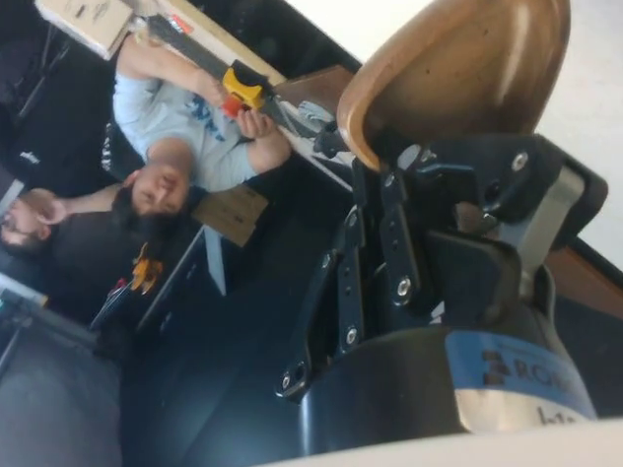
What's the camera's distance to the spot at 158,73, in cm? 145.1 centimeters
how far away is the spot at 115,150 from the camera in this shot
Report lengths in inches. 72.3 inches
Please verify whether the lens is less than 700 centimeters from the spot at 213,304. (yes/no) Yes
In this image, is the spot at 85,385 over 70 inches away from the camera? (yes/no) Yes
